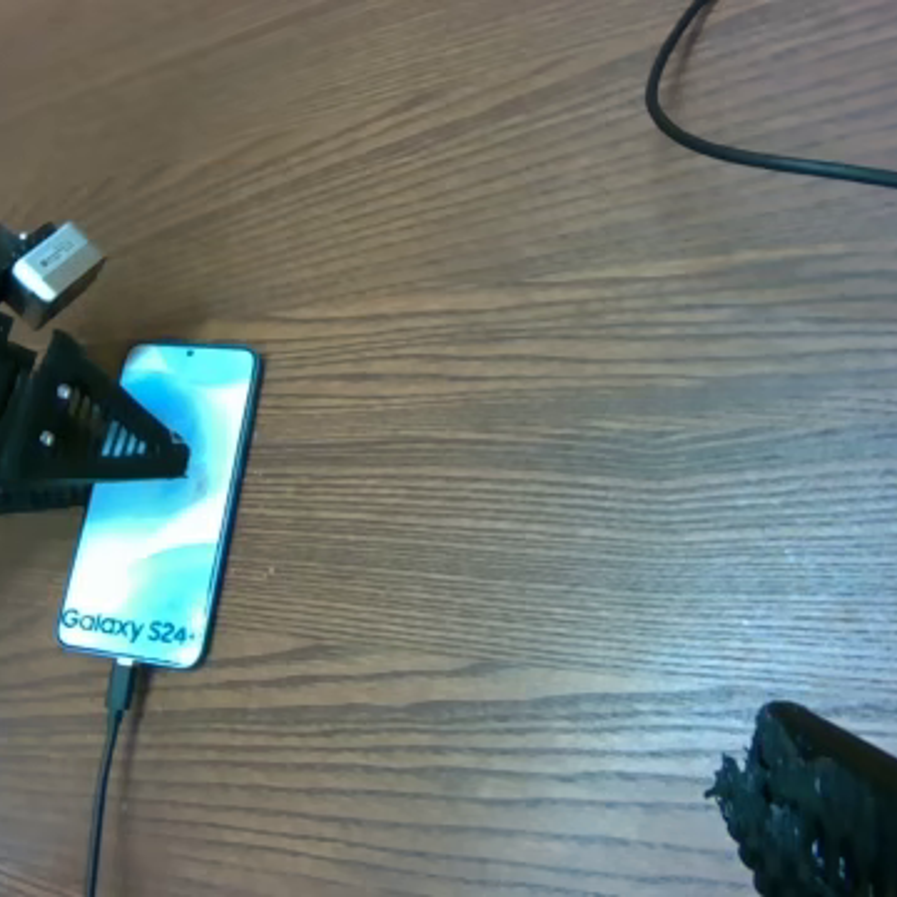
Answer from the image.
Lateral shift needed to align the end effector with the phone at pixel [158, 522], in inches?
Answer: left 4
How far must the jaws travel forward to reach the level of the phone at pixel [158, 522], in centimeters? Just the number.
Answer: 27
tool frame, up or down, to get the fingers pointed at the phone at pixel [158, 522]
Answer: down
